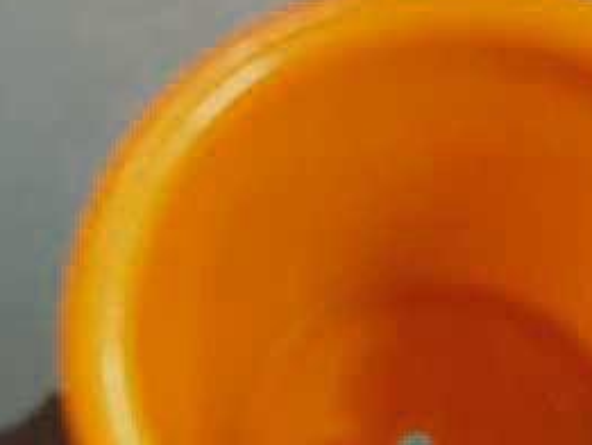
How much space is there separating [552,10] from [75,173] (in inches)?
7.25

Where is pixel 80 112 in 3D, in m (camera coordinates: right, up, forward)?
(-0.042, 0.021, 0.288)

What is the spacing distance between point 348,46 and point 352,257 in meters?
0.035

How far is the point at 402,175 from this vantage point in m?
0.130

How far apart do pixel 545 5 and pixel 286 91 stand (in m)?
0.021

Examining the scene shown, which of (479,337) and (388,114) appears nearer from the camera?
(388,114)

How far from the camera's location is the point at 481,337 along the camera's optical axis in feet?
0.506

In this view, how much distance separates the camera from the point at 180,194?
0.352 ft

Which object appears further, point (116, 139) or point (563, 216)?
point (116, 139)

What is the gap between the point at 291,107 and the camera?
11.4 cm

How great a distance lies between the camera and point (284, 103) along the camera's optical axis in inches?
4.45

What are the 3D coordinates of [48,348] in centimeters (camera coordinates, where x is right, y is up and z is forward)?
(-4.5, -2.3, 26.9)

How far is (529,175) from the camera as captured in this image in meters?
0.127

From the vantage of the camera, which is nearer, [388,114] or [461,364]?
[388,114]

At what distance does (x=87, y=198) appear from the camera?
0.281 metres

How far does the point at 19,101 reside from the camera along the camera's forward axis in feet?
0.952

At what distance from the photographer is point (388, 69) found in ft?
0.375

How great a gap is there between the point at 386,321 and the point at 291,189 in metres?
0.034

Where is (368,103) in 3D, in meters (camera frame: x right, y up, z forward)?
(0.006, 0.010, 0.118)

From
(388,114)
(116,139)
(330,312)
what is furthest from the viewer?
(116,139)

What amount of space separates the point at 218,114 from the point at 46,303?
17.1cm

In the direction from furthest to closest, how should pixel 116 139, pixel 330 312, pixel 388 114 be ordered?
pixel 116 139
pixel 330 312
pixel 388 114

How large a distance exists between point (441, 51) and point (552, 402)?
0.179ft
